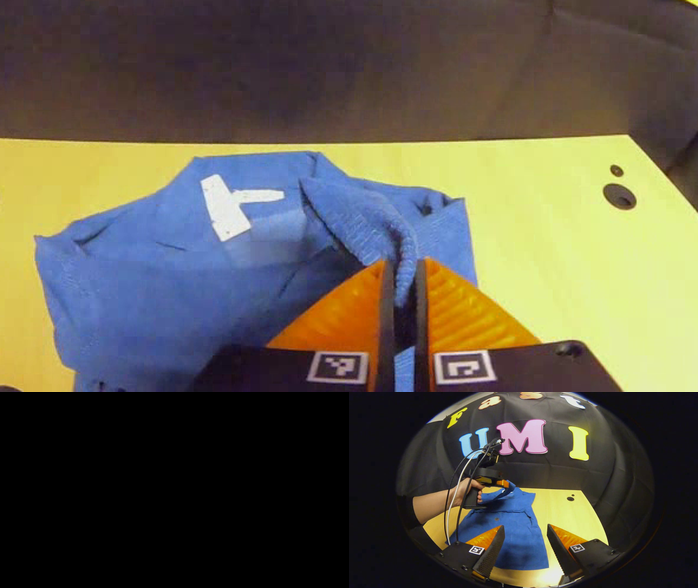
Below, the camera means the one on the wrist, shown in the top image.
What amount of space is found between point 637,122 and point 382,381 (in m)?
0.60

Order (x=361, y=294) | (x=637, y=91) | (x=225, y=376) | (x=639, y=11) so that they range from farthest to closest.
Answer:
(x=637, y=91), (x=639, y=11), (x=361, y=294), (x=225, y=376)

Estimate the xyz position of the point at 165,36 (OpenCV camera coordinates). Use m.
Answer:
(-0.180, -0.158, 0.298)

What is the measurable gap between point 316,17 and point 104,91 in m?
0.26

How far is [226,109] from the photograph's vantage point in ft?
1.26

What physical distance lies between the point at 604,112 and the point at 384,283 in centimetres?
48.1

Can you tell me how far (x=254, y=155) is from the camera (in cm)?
39.5

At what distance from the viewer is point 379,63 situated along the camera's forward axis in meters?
0.35

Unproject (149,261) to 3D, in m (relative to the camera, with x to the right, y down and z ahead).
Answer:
(-0.176, 0.073, 0.298)

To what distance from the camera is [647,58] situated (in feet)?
1.11

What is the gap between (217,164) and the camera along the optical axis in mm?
385

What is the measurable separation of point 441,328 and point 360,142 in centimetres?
36.3

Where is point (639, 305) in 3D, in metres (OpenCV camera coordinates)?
(0.280, 0.144, 0.284)

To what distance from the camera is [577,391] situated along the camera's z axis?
0.06 m

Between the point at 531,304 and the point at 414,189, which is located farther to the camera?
the point at 414,189

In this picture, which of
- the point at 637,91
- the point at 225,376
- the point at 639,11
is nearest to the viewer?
the point at 225,376

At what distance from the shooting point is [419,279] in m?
0.13

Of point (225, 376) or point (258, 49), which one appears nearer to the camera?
point (225, 376)

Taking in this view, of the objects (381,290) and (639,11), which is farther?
(639,11)

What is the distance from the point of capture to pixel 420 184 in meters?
0.40

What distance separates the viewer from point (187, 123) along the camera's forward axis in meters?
0.40

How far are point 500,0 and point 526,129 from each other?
218 millimetres

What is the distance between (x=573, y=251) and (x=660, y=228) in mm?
149
